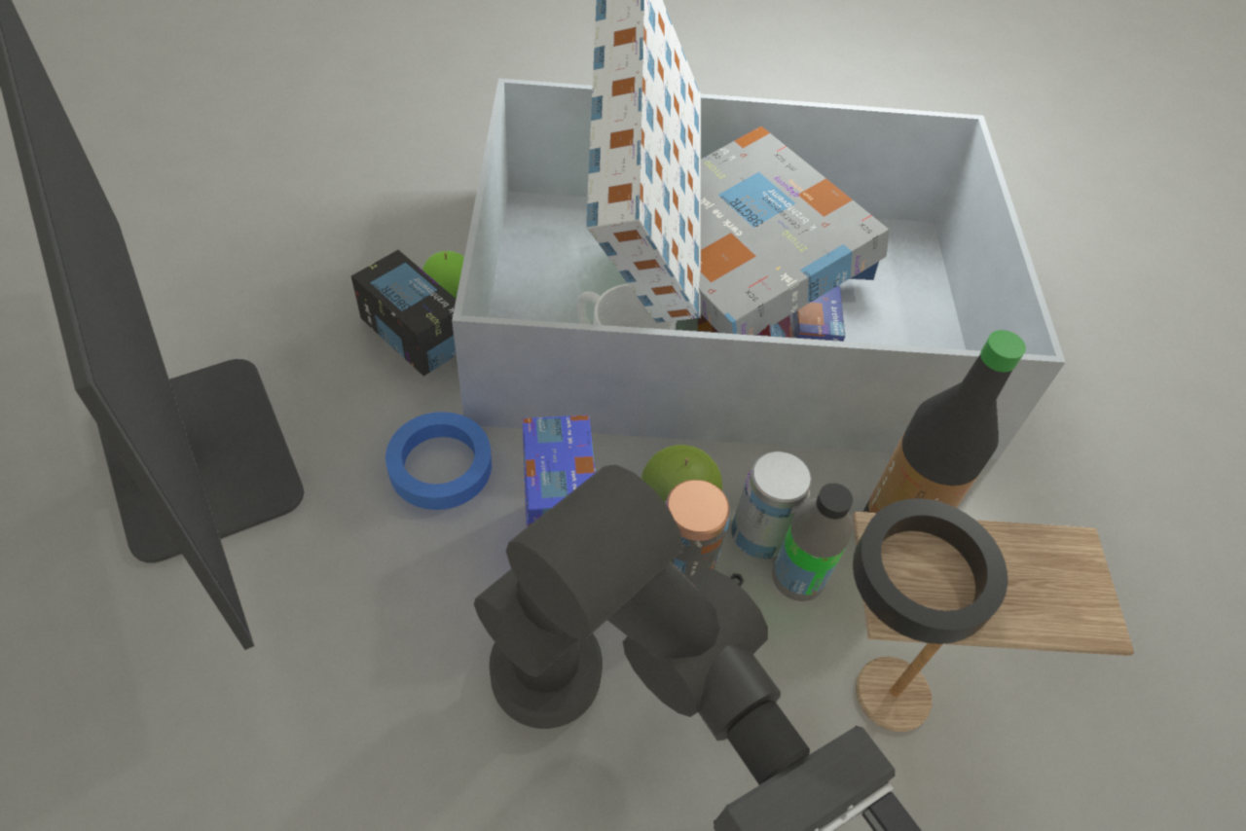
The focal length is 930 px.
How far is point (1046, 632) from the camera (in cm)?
66.1
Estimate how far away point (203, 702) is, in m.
0.829
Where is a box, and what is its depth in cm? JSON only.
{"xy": [407, 310], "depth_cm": 102.7}
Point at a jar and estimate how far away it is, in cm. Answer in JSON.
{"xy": [770, 503], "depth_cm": 87.0}
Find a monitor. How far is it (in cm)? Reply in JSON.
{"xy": [133, 364], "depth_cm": 69.6}
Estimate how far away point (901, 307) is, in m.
1.178
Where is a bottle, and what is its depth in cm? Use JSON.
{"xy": [814, 544], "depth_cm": 84.2}
